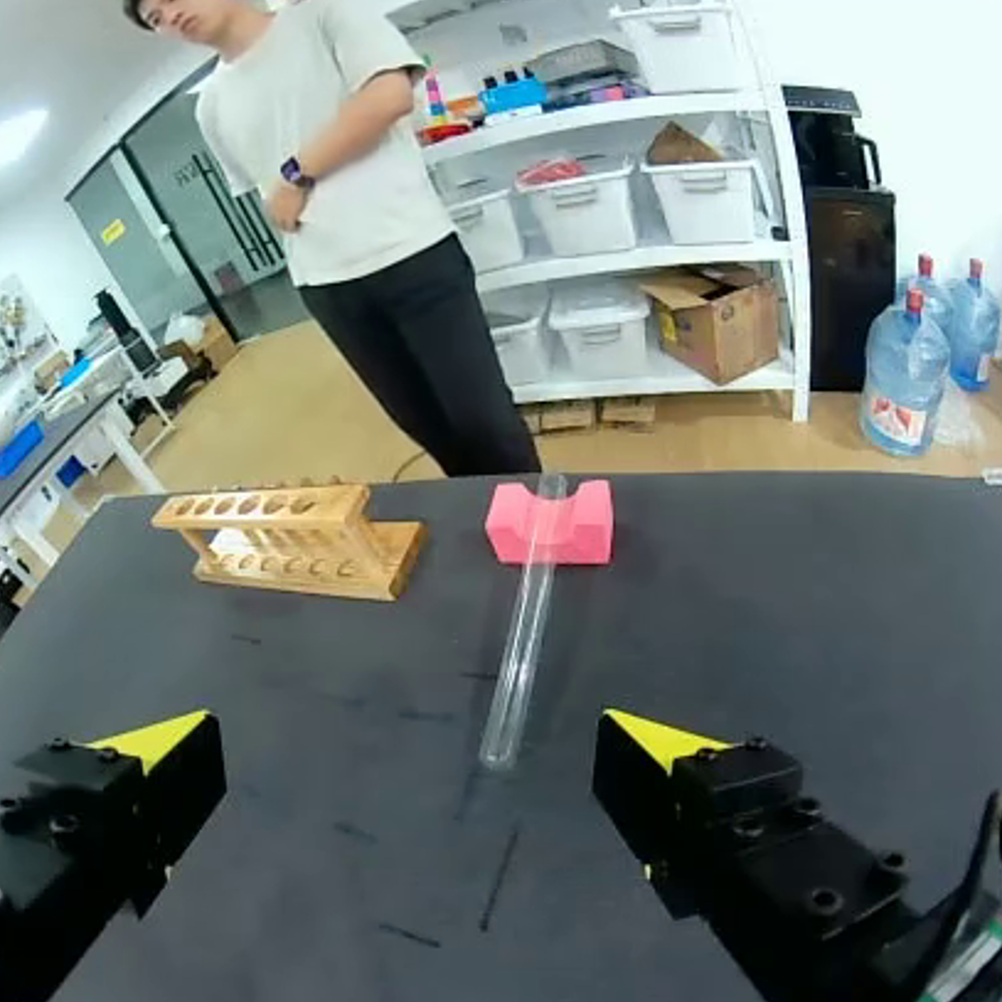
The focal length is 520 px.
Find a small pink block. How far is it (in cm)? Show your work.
Location: (574, 540)
Edges: (488, 521), (611, 521)
Apparent size = 611 - 488 = 123 px
Actual size ~ 8.2 cm
Distance from the camera = focal length * actual size / apparent size = 520 * 8.2 / 123 = 34.7 cm
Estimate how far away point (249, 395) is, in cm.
306.0
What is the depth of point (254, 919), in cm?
23.8
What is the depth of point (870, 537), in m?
0.26
